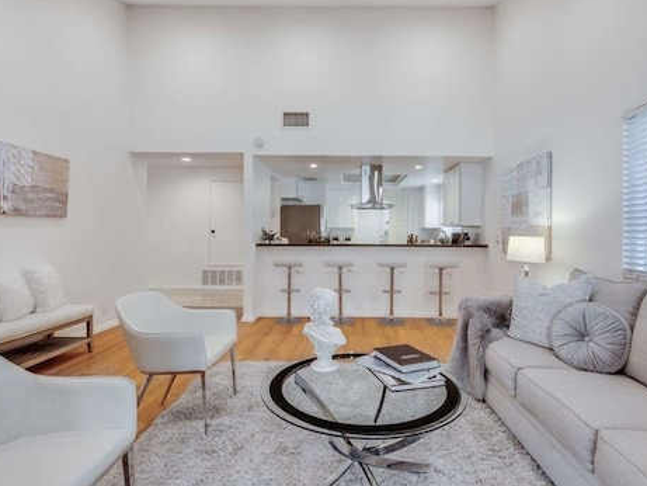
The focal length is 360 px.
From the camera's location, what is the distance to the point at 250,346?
13.2 ft

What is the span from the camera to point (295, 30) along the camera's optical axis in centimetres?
502

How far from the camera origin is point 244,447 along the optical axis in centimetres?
210

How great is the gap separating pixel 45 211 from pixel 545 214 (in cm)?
504

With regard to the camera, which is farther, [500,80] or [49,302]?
[500,80]

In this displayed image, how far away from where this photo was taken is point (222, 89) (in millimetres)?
5075

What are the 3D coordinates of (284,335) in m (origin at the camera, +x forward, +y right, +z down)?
(4.43, -0.45, 1.09)

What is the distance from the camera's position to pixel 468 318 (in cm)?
258

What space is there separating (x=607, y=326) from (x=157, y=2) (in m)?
6.08

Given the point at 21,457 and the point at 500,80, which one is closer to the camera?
the point at 21,457

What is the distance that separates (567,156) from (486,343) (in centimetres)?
197

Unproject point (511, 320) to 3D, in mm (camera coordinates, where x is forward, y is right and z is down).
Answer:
(2443, 1313, 539)

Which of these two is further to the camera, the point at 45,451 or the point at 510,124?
the point at 510,124

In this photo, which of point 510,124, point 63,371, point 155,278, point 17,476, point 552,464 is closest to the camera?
point 17,476

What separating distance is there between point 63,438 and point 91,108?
423 centimetres

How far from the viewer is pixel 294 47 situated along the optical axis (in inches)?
198

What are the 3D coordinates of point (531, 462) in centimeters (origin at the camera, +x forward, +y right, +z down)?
(184, 109, 114)

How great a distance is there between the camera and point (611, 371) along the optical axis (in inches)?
72.4

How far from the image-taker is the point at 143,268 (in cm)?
550

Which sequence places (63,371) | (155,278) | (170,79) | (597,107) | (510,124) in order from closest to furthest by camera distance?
(597,107) < (63,371) < (510,124) < (170,79) < (155,278)

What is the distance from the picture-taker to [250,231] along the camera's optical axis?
511cm

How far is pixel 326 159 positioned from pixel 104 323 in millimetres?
3545

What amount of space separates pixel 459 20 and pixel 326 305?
4.82m
